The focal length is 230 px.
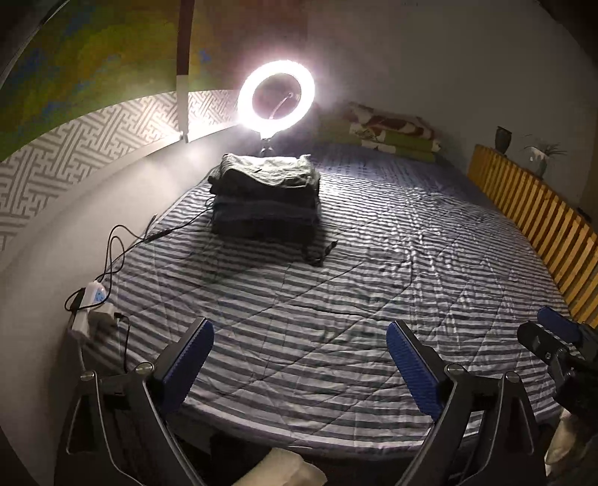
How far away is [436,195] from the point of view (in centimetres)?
92.0

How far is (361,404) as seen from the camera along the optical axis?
0.941 feet

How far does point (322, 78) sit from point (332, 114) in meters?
0.415

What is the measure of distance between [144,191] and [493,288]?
108.6 centimetres

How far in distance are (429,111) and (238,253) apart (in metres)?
1.994

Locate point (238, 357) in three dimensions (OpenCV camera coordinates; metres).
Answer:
(-0.104, 0.178, 0.347)

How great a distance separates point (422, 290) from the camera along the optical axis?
1.566 feet

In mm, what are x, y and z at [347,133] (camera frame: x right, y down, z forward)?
(354, -890, 1542)

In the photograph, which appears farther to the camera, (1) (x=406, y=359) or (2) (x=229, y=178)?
(2) (x=229, y=178)

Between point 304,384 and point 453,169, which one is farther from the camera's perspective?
point 453,169

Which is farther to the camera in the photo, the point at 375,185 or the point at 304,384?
the point at 375,185

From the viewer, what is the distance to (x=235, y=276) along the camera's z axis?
1.627 feet

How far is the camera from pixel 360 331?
398 mm

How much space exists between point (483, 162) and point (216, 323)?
1.839 m

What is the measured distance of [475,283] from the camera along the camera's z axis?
0.492m

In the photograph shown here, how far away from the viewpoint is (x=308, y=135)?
158.9 cm

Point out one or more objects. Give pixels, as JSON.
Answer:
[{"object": "cable", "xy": [123, 243]}, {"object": "power strip", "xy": [82, 325]}, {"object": "ring light", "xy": [276, 97]}]

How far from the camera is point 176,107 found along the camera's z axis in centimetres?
53.7
